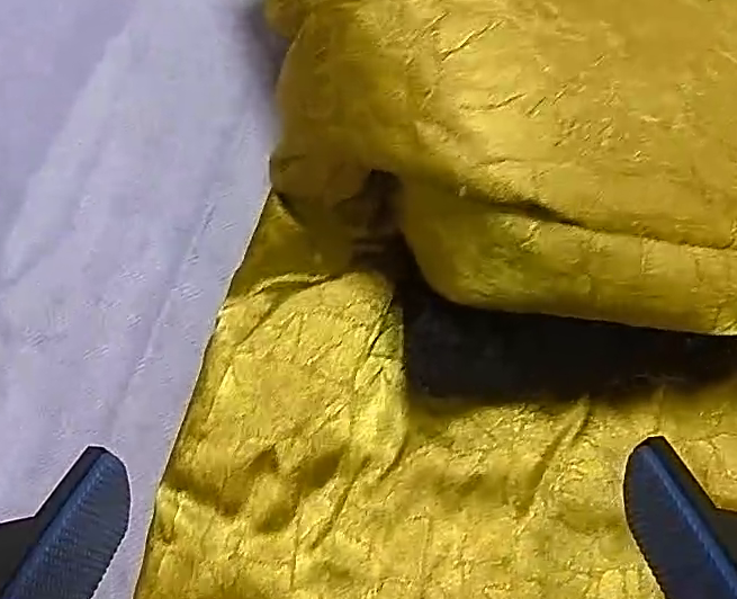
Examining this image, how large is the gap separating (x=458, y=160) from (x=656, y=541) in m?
0.095

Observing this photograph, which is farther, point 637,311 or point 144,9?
point 144,9

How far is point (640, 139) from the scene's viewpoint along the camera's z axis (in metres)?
0.162

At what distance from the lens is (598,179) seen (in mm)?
157

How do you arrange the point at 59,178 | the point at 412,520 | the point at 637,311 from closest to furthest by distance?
the point at 637,311
the point at 412,520
the point at 59,178

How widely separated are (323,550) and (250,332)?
2.68 inches

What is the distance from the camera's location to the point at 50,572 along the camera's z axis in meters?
0.083

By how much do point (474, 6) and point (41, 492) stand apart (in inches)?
8.29

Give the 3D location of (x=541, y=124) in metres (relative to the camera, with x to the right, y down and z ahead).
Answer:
(0.042, -0.042, 0.160)

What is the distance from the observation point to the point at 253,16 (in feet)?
0.904

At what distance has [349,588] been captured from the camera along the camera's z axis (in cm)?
18.6

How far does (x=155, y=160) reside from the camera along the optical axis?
0.256 metres

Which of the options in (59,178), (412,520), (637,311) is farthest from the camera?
(59,178)

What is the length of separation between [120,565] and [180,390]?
2.54 inches

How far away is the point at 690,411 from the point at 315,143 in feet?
0.465

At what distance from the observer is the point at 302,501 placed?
0.193 meters

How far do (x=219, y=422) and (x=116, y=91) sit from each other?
153mm

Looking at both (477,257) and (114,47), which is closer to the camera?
(477,257)

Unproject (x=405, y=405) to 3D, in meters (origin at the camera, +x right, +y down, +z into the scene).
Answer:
(0.011, 0.032, 0.204)

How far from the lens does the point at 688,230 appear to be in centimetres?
15.7

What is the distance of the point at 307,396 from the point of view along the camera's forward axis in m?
0.202

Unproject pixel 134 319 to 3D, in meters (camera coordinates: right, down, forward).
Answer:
(-0.083, 0.008, 0.237)

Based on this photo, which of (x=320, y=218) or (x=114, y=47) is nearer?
(x=320, y=218)
